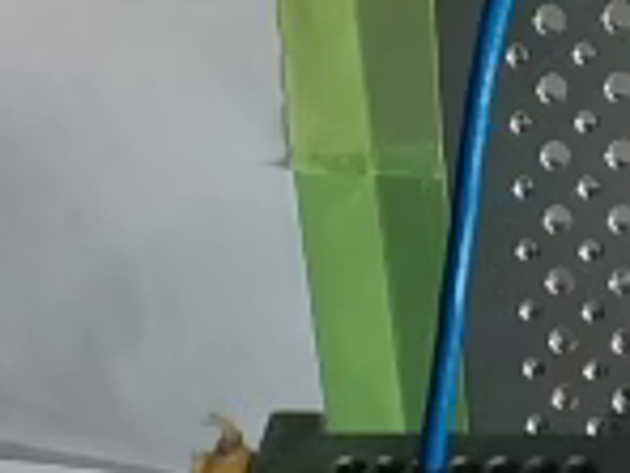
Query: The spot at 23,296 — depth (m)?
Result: 0.472m
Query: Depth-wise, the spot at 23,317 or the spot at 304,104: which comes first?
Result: the spot at 304,104
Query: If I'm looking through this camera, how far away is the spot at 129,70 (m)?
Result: 0.426m
